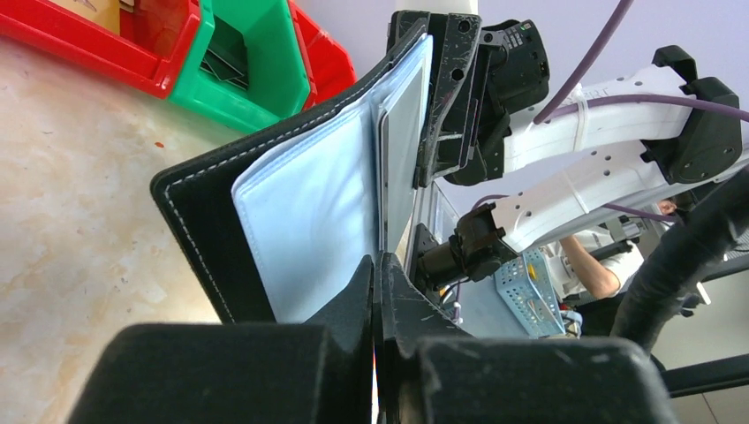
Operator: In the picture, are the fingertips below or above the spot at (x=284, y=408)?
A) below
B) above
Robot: B
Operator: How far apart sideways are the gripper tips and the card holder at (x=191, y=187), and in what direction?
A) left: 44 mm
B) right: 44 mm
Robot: A
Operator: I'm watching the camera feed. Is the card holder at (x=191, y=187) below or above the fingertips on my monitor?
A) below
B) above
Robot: B
